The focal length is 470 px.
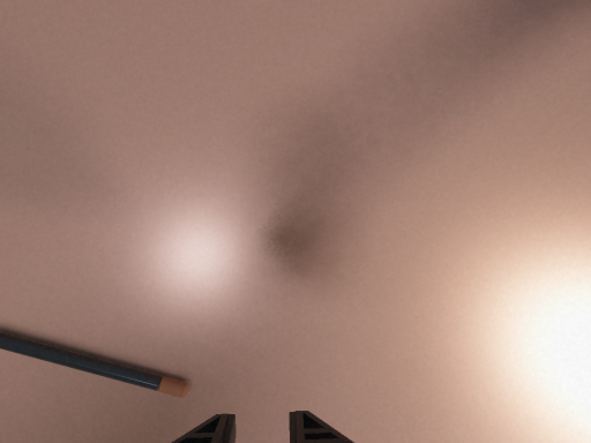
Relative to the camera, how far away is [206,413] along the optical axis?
0.238m

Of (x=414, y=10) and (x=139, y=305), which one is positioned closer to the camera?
(x=414, y=10)

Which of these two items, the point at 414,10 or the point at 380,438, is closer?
the point at 414,10

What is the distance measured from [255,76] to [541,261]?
160mm

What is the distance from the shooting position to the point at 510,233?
0.223 meters

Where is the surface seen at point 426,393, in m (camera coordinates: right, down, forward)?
(0.065, 0.086, 0.236)

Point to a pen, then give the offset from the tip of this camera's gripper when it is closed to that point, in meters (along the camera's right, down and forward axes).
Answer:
(92, 365), offset (-0.088, 0.011, 0.091)

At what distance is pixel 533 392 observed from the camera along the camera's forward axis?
0.771ft

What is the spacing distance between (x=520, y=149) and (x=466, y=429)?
5.55 inches

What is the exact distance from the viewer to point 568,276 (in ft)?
0.741

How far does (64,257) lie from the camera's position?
0.745 feet

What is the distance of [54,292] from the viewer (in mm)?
230

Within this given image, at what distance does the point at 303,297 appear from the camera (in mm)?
229

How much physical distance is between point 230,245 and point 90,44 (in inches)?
4.34

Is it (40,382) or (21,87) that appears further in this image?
(40,382)

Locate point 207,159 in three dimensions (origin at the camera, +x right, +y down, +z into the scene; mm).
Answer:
(-41, -29, 219)

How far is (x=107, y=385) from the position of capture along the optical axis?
237mm

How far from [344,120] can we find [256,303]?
97 millimetres
